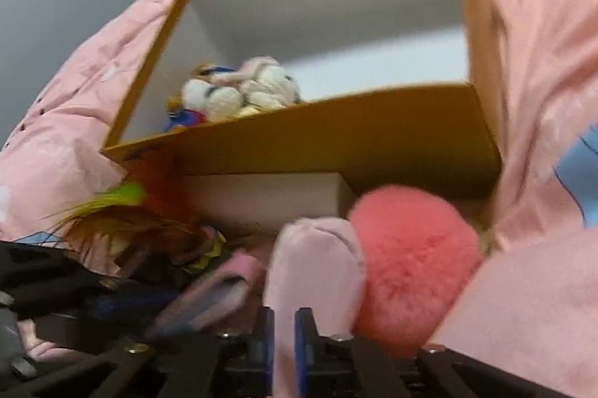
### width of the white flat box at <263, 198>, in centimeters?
4.3 cm.

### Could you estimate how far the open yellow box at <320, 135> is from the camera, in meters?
0.238 m.

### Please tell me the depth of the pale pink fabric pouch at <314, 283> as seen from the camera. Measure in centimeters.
16.0 cm.

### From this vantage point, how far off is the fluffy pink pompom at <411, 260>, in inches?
7.4 in.

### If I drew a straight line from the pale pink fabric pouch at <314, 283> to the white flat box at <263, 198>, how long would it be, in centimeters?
14.4 cm.

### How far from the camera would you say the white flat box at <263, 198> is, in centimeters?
29.6 cm.

